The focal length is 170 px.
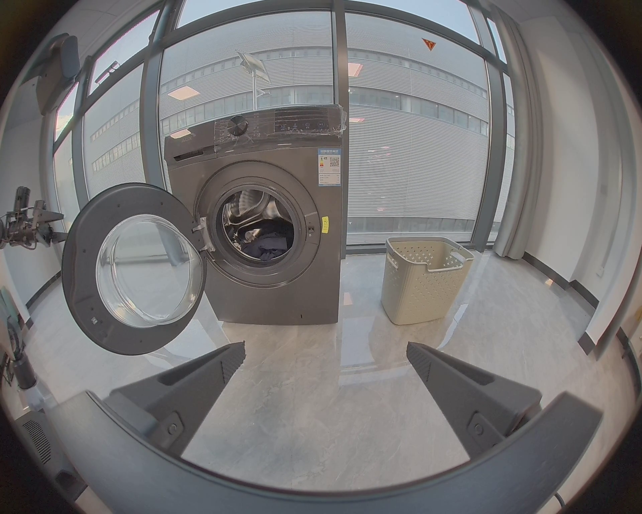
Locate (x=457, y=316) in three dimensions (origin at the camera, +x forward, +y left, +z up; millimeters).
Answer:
(751, -719, -319)

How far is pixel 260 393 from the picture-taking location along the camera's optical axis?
0.488 metres

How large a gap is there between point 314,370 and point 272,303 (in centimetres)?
31.5

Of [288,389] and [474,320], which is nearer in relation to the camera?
[288,389]

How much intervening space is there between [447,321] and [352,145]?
1.190 meters

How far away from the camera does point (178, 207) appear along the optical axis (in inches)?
16.64

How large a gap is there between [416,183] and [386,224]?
1.335 feet

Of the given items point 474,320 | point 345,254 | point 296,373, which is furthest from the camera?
point 345,254

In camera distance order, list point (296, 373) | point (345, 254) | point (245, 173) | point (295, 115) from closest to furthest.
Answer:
point (295, 115) → point (245, 173) → point (296, 373) → point (345, 254)

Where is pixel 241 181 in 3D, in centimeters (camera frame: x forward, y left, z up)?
(47.9, 24.6, 23.2)

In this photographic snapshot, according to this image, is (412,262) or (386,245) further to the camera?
(386,245)

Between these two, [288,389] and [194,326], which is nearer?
[288,389]

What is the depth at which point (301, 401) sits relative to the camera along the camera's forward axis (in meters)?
0.472

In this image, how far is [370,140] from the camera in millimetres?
1018

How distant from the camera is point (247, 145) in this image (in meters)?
0.419

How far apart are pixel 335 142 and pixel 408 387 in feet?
2.729

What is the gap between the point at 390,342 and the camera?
67.4cm

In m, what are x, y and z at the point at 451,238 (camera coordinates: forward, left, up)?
(1.477, -1.282, 0.179)

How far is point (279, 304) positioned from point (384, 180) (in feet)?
3.568

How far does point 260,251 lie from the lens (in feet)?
2.268

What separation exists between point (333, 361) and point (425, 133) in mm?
1556

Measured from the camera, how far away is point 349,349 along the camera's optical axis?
66.0 centimetres

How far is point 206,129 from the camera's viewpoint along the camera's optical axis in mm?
384
